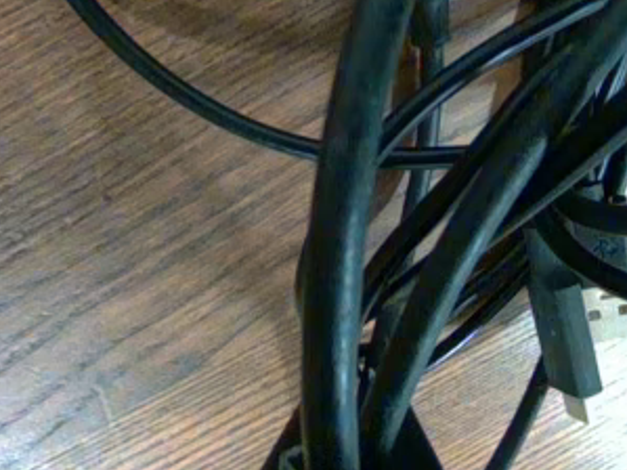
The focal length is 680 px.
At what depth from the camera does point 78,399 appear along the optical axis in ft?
0.433

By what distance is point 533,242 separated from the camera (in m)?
0.125

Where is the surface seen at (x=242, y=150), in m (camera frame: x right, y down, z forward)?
(-0.012, -0.015, 0.120)

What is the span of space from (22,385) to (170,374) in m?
0.026

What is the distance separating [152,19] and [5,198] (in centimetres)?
3.8

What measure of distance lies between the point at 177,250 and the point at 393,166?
0.136 ft

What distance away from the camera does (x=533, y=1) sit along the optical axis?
0.121 meters

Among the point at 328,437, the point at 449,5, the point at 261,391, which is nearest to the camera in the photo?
the point at 328,437

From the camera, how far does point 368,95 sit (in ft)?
0.199

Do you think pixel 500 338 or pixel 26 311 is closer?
pixel 26 311

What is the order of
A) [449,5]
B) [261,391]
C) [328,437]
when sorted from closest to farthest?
[328,437]
[449,5]
[261,391]

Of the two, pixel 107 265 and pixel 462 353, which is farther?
pixel 462 353

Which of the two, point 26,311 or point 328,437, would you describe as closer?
point 328,437

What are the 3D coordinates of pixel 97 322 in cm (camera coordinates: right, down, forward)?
(-3.8, 1.5, 12.7)

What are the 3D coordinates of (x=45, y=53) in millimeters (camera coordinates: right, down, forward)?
(-42, -28, 108)

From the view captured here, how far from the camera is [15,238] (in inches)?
4.64

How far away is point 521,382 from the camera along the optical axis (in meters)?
0.155

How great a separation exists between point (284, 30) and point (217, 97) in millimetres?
16

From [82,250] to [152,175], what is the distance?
0.70 inches

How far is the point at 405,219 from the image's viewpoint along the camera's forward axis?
0.384ft

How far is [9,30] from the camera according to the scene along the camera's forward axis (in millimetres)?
105

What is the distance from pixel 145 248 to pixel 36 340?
0.025 m

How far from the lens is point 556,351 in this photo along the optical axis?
0.139 m
